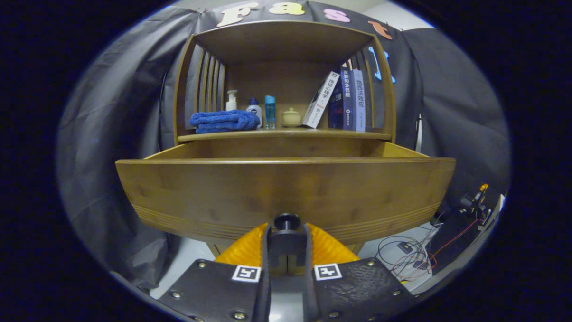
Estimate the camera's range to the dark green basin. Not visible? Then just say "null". null
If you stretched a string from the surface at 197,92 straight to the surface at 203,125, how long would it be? 0.143 m
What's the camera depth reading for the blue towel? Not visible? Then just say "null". 0.363 m
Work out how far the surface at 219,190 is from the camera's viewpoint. 0.149 m
